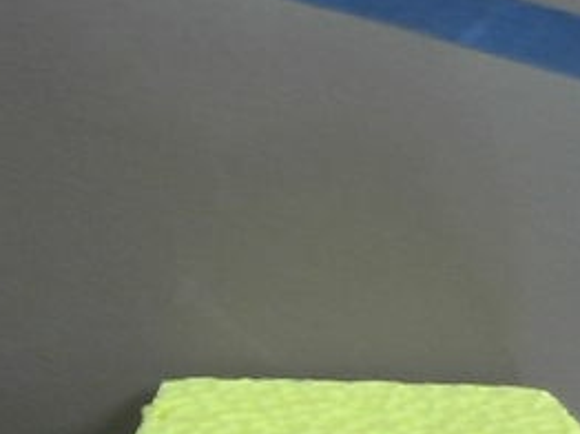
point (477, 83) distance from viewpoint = 16.3 centimetres.
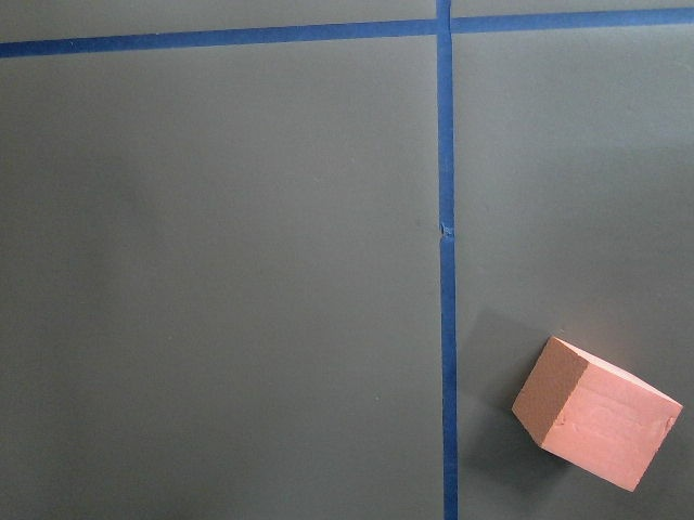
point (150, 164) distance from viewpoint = 34.2 centimetres.
